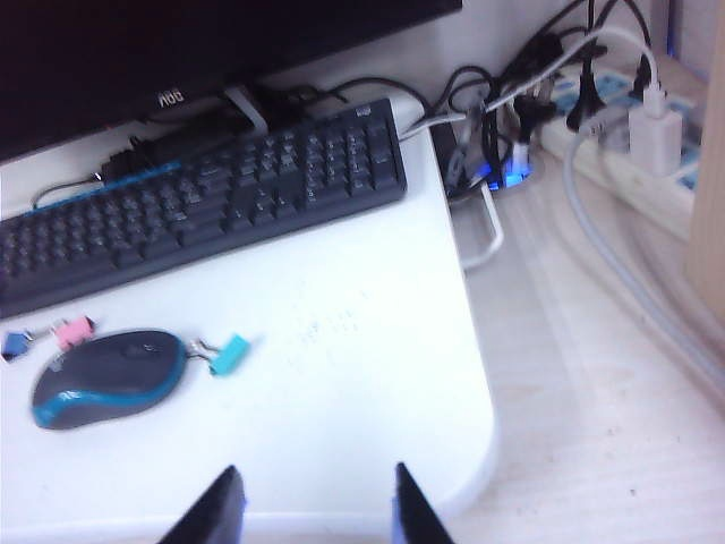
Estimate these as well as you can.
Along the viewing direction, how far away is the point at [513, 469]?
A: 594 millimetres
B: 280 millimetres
B
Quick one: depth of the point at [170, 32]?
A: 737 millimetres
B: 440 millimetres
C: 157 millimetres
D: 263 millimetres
B
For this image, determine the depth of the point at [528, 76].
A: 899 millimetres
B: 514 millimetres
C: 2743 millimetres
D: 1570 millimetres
B
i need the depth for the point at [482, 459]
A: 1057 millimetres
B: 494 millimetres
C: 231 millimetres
C
